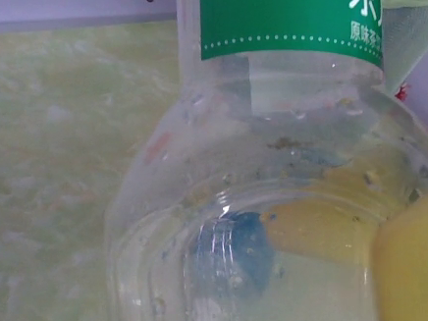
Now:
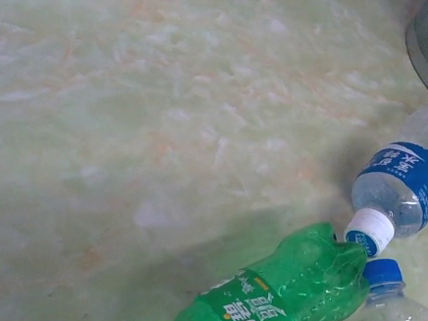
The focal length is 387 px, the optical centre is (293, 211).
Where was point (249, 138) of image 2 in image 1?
[50, 262]
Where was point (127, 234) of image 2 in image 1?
out of view
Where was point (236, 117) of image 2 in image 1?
[25, 243]
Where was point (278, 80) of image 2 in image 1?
[72, 177]
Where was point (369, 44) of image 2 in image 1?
[174, 96]
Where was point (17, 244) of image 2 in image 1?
out of view
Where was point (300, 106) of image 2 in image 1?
[107, 197]
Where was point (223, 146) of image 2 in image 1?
[15, 287]
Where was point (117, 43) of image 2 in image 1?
out of view
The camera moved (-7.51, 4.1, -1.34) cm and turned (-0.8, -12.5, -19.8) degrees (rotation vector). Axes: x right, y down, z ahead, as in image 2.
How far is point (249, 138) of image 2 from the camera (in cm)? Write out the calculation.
Same point in image 1: (50, 262)
Lens distortion: small
Corrected for the turn = (50, 262) rotated by (0.8, 12.5, 19.8) degrees = (152, 189)
Shift in x = 152 − 249 = -97 px
Pixels from centre = 152 − 293 = -141 px
Depth = (focal length × move right − pixels from centre × move ahead) ÷ shift = (387 × (-7.51) − (-141) × (-1.34)) ÷ (-97) = (-2906.37 − 188.94) ÷ (-97) = -3095.31 ÷ (-97) = 31.9 cm
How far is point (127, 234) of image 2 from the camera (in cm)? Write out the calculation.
Same point in image 1: out of view, so can't triangulate
Estimated depth ≈ 23.8 cm
